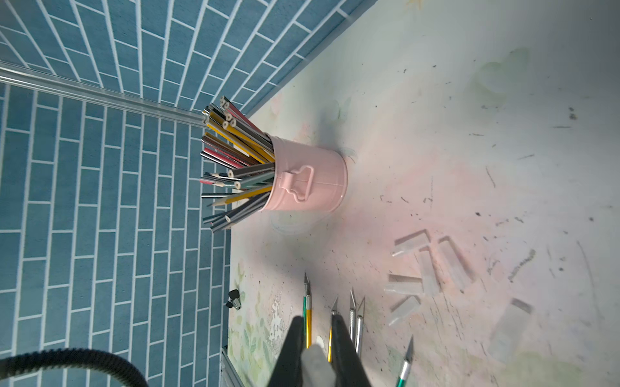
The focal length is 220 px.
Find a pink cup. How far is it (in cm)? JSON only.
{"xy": [311, 180], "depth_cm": 27.0}
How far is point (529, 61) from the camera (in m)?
0.17
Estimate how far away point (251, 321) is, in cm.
57.1
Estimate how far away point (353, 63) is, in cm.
31.6
